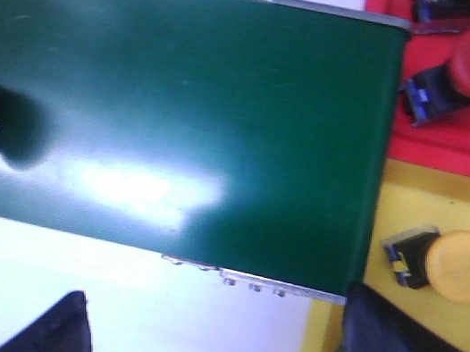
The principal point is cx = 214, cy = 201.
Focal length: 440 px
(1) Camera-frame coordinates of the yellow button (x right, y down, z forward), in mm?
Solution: (127, 30, 228)
